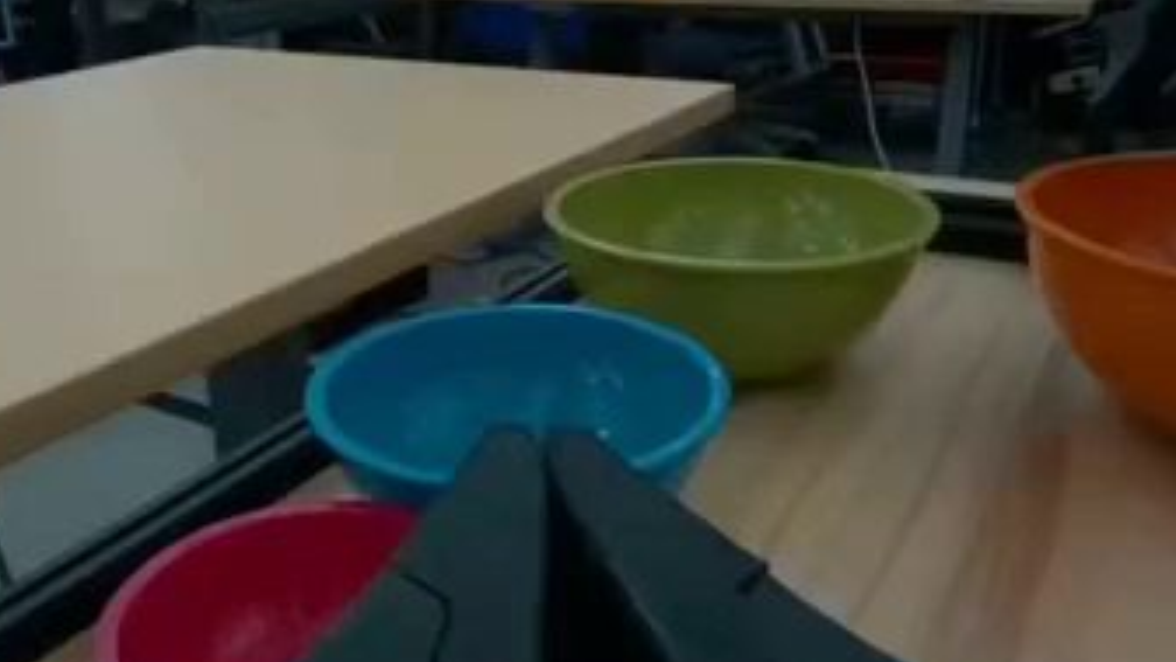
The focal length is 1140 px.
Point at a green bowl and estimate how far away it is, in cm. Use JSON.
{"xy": [708, 274], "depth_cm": 49.1}
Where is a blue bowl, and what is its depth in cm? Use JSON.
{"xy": [449, 373], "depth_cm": 47.2}
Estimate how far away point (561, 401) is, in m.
0.466
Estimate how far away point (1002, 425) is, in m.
0.503
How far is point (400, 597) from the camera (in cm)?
7.1
